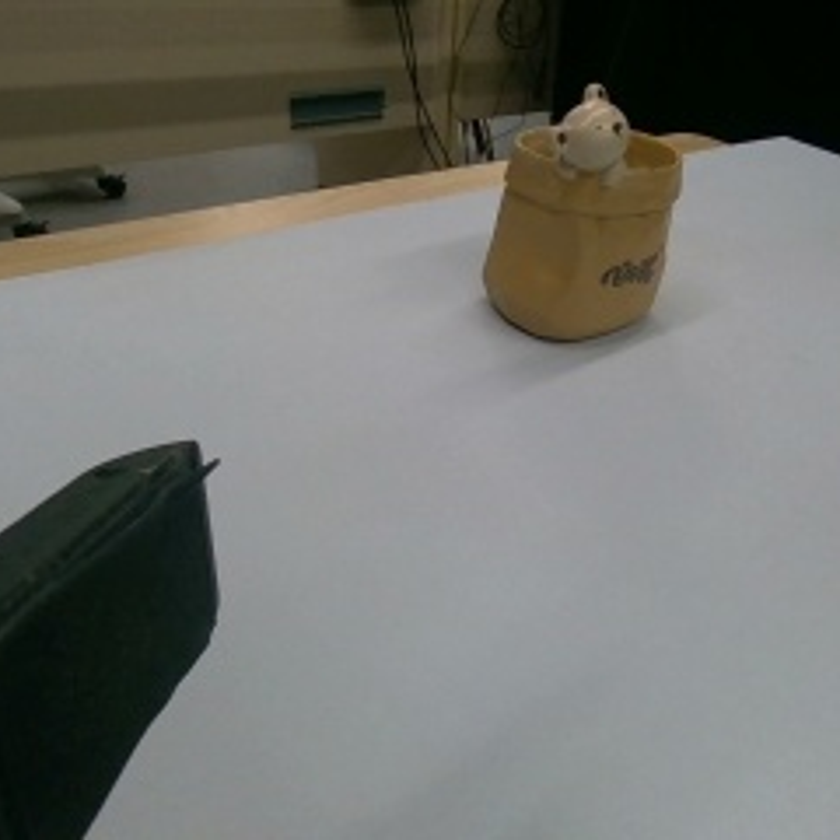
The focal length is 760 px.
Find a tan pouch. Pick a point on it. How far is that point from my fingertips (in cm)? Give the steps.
Where the fingertips would meet: pixel (570, 463), depth ~ 11.2 cm
Tan pouch: pixel (575, 260), depth ~ 32.1 cm
Forward = object depth - fingertip depth = 32.1 - 11.2 = 20.9 cm
Right of the fingertips ~ 2.2 cm
Down from the fingertips ~ -7.3 cm
Total distance = sqrt(forward**2 + right**2 + down**2) = sqrt(20.9**2 + 2.2**2 + (-7.3)**2) = 22.2 cm
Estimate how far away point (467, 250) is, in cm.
42.0
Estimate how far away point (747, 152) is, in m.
0.658
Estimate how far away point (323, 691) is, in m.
0.187
